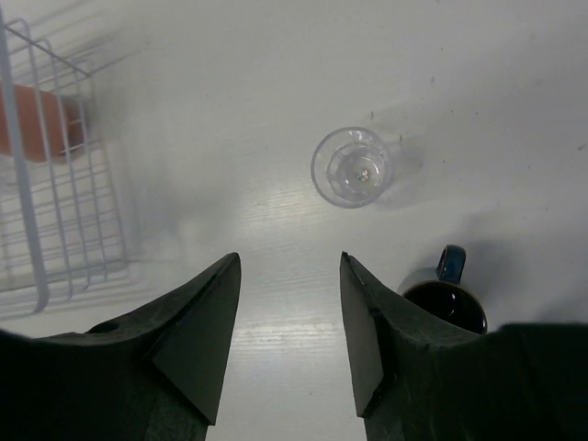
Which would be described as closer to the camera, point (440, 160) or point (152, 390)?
point (152, 390)

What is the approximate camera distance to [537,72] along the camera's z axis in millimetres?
305

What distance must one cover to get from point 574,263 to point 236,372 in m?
0.340

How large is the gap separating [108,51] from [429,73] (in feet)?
1.225

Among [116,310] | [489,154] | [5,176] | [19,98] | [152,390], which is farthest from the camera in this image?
[5,176]

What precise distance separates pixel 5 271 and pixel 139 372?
573mm

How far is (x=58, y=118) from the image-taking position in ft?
1.359

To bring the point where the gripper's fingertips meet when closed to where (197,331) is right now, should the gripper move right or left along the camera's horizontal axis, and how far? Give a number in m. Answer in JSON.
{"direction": "left", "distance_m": 0.021}

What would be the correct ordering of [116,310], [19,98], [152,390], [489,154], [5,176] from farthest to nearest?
[5,176] > [116,310] > [19,98] > [489,154] > [152,390]

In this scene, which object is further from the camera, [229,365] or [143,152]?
[143,152]

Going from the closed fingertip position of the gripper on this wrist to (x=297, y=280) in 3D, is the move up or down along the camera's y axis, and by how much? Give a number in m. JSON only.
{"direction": "down", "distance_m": 0.045}

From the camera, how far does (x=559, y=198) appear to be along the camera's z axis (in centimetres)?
30.2

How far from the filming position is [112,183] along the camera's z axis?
43.5 cm

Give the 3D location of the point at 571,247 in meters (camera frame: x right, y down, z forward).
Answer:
(0.227, 0.025, 0.300)

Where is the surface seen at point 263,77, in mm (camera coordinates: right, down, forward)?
(-40, -148, 377)

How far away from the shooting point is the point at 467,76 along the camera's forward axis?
12.64 inches

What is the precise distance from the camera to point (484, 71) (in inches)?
12.48

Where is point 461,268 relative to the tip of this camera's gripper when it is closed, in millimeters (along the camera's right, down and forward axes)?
(123, 18, 114)

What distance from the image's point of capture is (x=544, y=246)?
0.306 metres

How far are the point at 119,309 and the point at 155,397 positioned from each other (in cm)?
42.2

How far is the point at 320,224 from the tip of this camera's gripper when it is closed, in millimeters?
214

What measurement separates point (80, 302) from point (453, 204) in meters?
0.453

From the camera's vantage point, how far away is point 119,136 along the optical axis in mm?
431

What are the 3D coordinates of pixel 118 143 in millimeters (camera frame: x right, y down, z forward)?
(-221, -90, 432)

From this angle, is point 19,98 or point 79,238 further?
point 79,238

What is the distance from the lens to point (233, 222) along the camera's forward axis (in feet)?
1.277

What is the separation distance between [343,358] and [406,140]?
22.1 cm
